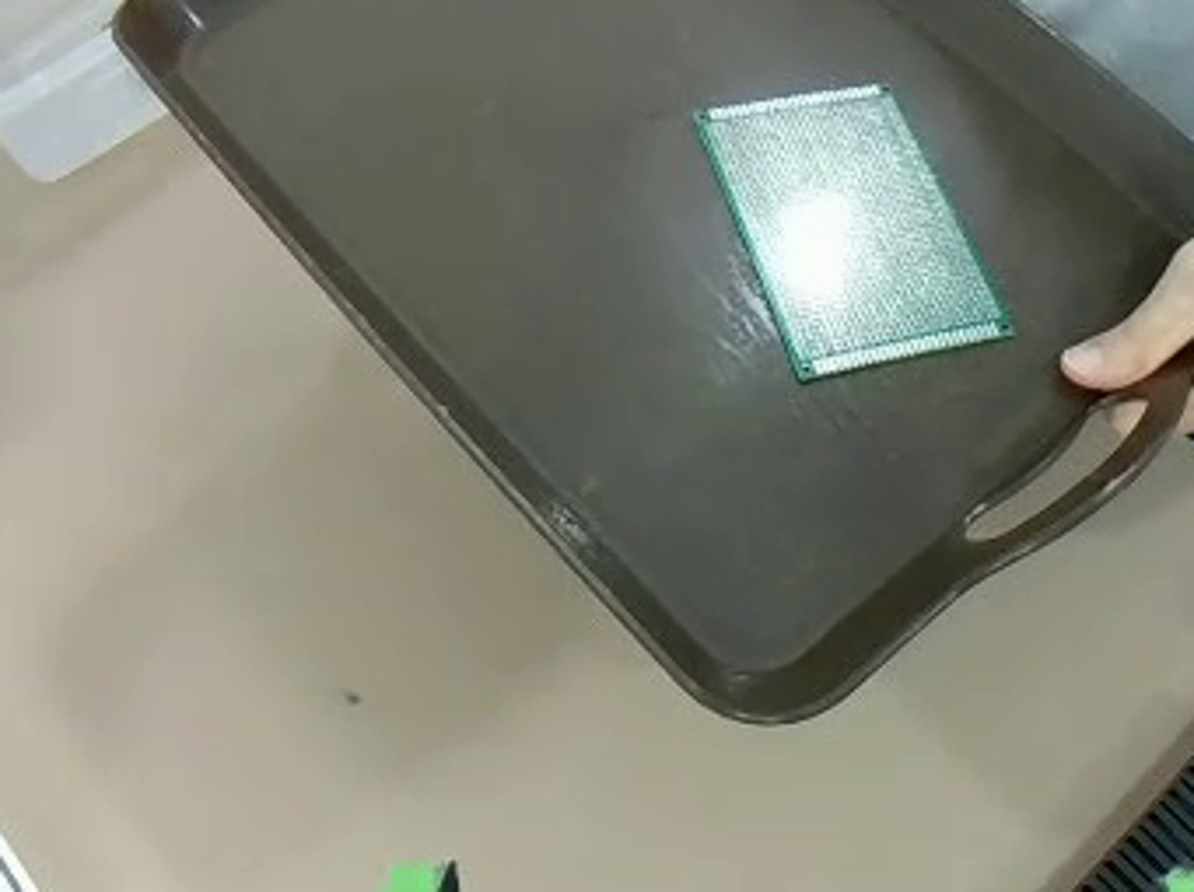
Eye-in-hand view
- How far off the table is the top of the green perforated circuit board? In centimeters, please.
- 17.9 centimetres
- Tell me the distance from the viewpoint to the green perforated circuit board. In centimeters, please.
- 47.5 centimetres
